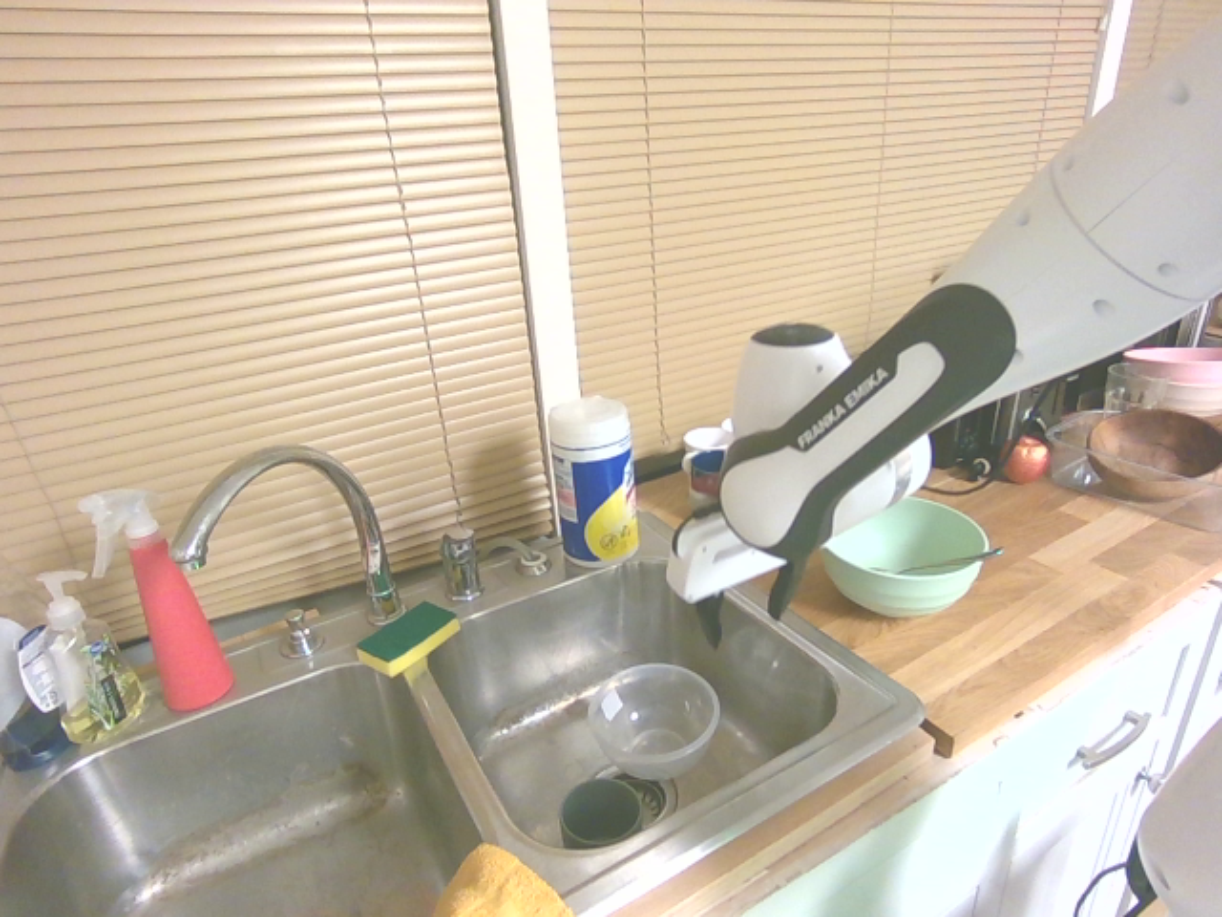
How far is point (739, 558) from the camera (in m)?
0.726
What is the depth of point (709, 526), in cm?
69.9
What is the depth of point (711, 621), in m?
0.772
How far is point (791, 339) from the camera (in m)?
0.622
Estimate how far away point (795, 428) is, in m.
0.518
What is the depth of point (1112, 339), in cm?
41.0
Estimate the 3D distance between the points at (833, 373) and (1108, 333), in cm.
21.8
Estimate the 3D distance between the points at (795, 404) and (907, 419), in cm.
17.4
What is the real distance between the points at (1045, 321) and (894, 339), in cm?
7.8
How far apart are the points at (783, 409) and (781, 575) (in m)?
0.246
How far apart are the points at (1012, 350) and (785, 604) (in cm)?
46.0
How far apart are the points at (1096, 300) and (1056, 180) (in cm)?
6.9
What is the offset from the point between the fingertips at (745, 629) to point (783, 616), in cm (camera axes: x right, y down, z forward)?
4.3, -1.3, 0.5
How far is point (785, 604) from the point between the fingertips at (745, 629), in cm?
5.1
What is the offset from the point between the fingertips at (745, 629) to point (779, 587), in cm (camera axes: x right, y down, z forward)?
3.6, -4.7, -0.7
